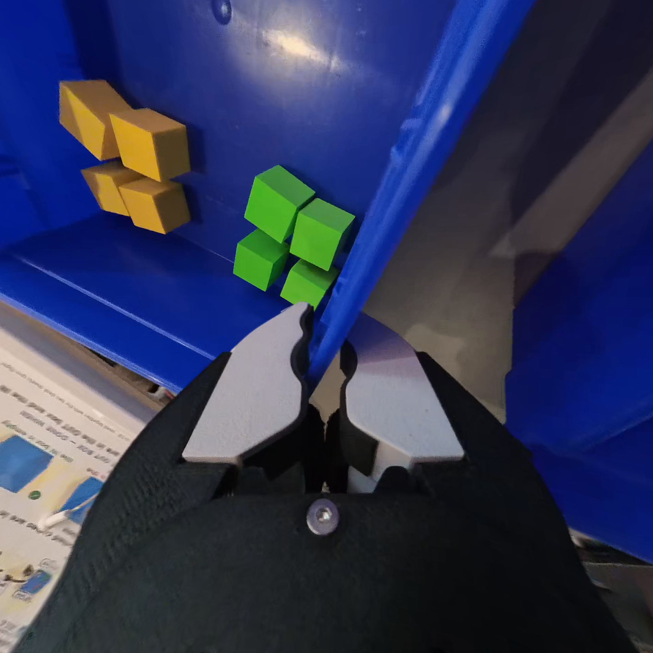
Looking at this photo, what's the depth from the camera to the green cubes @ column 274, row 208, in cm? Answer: roughly 14.1 centimeters
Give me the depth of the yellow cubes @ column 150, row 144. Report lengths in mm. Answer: roughly 143 millimeters
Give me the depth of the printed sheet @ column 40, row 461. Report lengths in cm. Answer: roughly 19.6 centimeters
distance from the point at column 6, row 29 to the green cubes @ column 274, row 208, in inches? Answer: roughly 5.6 inches
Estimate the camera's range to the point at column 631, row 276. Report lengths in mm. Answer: roughly 80 millimeters
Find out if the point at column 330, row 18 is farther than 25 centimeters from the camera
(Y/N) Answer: N
